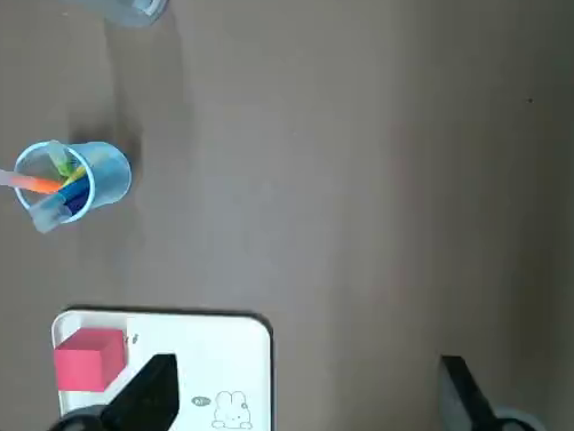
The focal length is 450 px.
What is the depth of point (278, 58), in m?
0.546
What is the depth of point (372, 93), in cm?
55.3
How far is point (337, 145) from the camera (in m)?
0.566
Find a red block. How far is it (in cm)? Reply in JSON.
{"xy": [89, 360], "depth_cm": 55.9}
